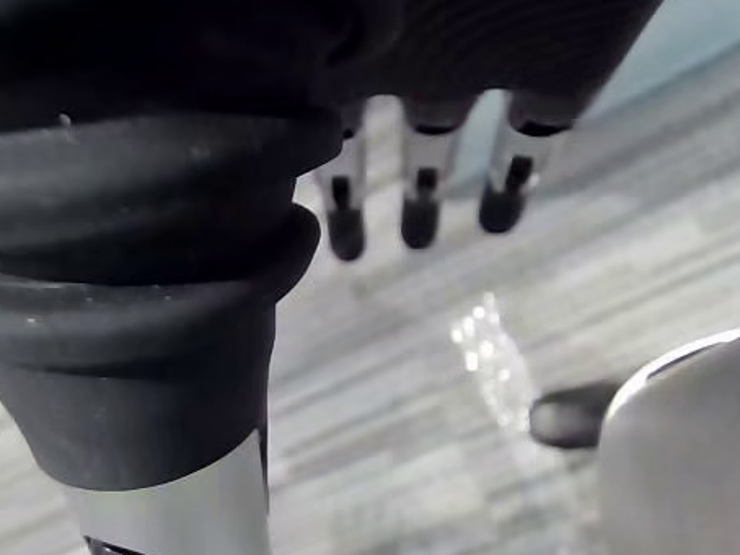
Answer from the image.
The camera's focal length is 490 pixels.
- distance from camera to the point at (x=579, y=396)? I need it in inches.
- 19.8 in
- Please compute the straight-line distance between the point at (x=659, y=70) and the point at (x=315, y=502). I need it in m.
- 0.628 m
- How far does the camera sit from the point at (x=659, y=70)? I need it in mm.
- 518 mm
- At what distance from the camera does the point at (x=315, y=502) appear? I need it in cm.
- 61.1 cm
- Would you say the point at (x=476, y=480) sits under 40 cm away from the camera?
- no
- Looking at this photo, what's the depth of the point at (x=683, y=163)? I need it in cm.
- 50.4 cm
